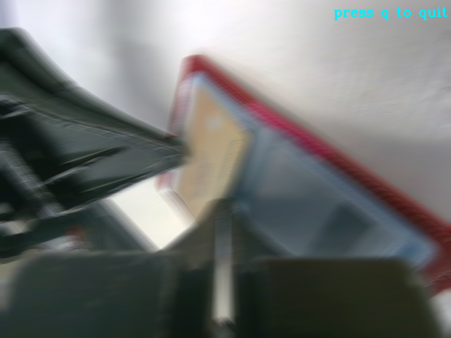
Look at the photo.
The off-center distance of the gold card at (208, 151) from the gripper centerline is 0.9 centimeters to the left.
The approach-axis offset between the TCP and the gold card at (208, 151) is 3.0 centimeters.
